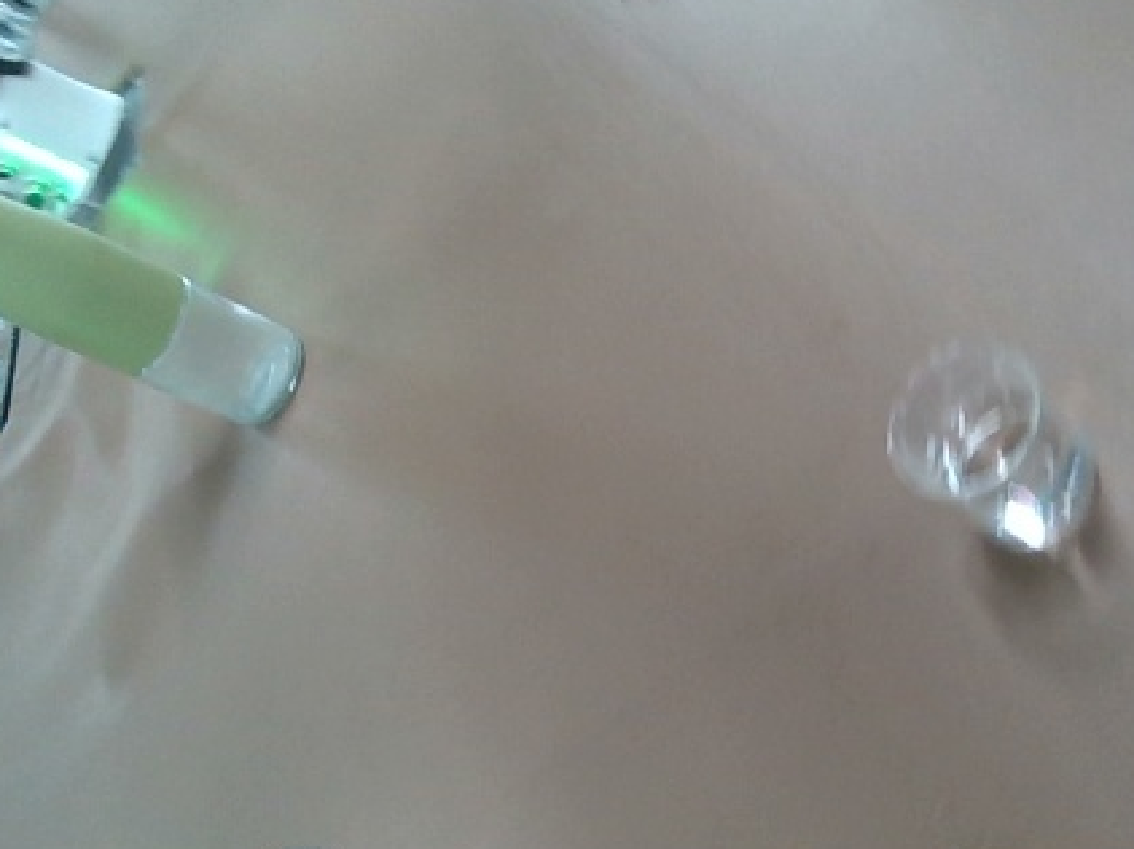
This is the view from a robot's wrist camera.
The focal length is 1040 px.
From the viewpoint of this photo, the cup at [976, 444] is 14.4 inches away.
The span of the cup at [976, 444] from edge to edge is 2.0 inches.
